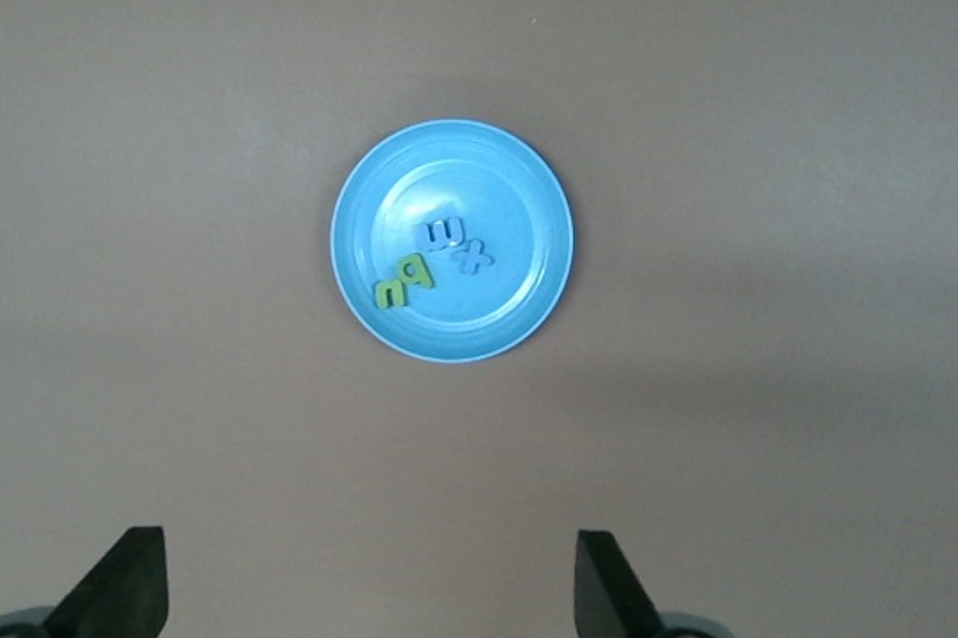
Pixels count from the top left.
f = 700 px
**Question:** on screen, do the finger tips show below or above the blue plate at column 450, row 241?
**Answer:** below

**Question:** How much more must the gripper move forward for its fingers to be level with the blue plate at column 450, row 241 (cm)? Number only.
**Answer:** 43.3

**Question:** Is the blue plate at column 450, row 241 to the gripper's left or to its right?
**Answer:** right

